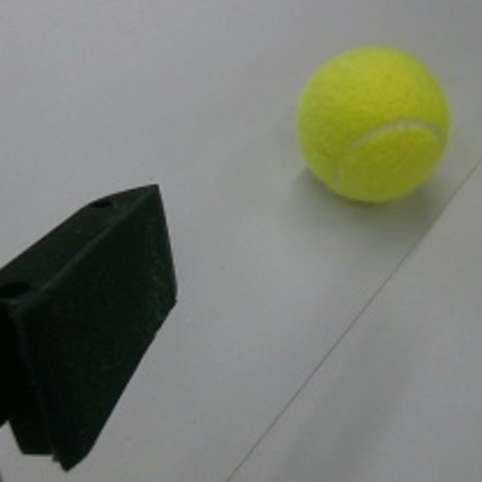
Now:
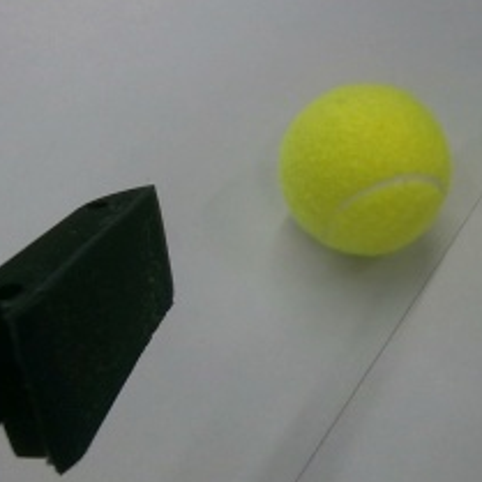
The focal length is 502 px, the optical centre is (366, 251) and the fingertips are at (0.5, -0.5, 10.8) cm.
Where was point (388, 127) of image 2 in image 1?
[393, 78]
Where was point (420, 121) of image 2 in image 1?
[422, 76]
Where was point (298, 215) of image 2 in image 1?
[311, 161]
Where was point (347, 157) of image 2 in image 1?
[356, 102]
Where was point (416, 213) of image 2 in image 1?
[416, 156]
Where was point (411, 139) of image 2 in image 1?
[413, 89]
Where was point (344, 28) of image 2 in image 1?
[357, 21]
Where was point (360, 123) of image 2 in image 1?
[369, 73]
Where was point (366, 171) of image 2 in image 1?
[373, 114]
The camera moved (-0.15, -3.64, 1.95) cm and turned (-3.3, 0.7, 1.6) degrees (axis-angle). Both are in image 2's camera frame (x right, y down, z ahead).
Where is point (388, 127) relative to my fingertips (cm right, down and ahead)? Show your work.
In image 1: (393, 78)
Lens distortion: small
Without the rotation = (393, 78) rotated by (3.3, -0.7, -1.6) degrees = (382, 44)
Shift in y = 44 - 127 = -83 px
Pixels from centre = 44 - 251 = -207 px
Depth = (focal length * move down - pixels from centre * move ahead) / shift = (502 * (-3.64) - (-207) * 1.95) / (-83) = (-1827.28 - (-403.65)) / (-83) = -1423.63 / (-83) = 17.2 cm
Right of the camera = (x - centre x) * depth / focal length = (388 - 366) * 17.2 / 502 = 0.8 cm
Down from the camera = (y - centre y) * depth / focal length = (127 - 251) * 17.2 / 502 = -4.2 cm
From the fingertips = (right, down, depth) - fingertips = (0.8, -4.2, 17.2) - (0.5, -0.5, 10.8) = (0.3, -3.7, 6.4) cm
Between the fingers? no
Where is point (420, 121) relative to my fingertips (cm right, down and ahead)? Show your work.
In image 1: (422, 76)
Lens distortion: small
Without the rotation = (422, 76) rotated by (3.3, -0.7, -1.6) degrees = (412, 42)
Shift in y = 42 - 121 = -79 px
Pixels from centre = 42 - 251 = -209 px
Depth = (focal length * move down - pixels from centre * move ahead) / shift = (502 * (-3.64) - (-209) * 1.95) / (-79) = (-1827.28 - (-407.55)) / (-79) = -1419.73 / (-79) = 18.0 cm
Right of the camera = (x - centre x) * depth / focal length = (420 - 366) * 18.0 / 502 = 1.9 cm
Down from the camera = (y - centre y) * depth / focal length = (121 - 251) * 18.0 / 502 = -4.7 cm
From the fingertips = (right, down, depth) - fingertips = (1.9, -4.7, 18.0) - (0.5, -0.5, 10.8) = (1.4, -4.2, 7.2) cm
Between the fingers? no
